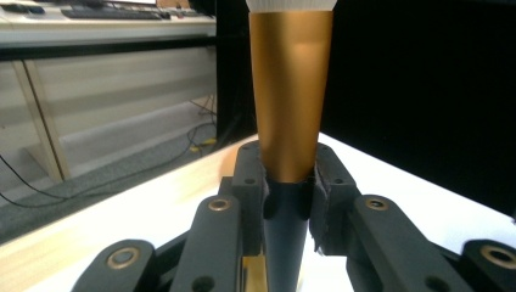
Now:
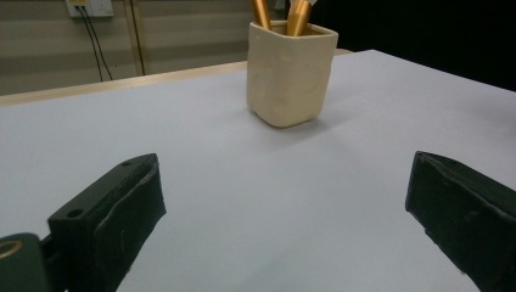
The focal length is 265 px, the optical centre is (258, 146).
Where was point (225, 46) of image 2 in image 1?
[152, 89]
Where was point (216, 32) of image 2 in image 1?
[139, 75]
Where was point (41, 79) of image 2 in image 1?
out of view
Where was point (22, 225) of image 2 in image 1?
out of view
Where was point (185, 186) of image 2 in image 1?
out of view
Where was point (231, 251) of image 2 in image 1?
out of view
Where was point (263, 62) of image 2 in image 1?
out of view
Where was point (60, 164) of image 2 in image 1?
out of view
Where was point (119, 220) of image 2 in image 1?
on the gripper
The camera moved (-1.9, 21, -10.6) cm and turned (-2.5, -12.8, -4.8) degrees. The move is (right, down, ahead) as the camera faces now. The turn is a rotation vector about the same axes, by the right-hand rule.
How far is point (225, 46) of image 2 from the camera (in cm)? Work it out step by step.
Same point in image 1: (152, 89)
Lens distortion: small
With the camera's turn undone = (152, 89) rotated by (2.5, 12.8, 4.8) degrees = (220, 75)
Disparity in y = 75 - 46 = 29 px
Pixels from centre = 75 - 146 = -71 px
Depth = (focal length × move down - pixels from centre × move ahead) / disparity = (265 × 21 - (-71) × (-10.6)) / 29 = (5565 - 752.6) / 29 = 4812.4 / 29 = 165.9 cm
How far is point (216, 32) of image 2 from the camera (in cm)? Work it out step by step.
Same point in image 1: (139, 75)
Lens distortion: small
With the camera's turn undone = (139, 75) rotated by (2.5, 12.8, 4.8) degrees = (210, 61)
Disparity in y = 61 - 32 = 29 px
Pixels from centre = 61 - 146 = -85 px
Depth = (focal length × move down - pixels from centre × move ahead) / disparity = (265 × 21 - (-85) × (-10.6)) / 29 = (5565 - 901) / 29 = 4664 / 29 = 160.8 cm
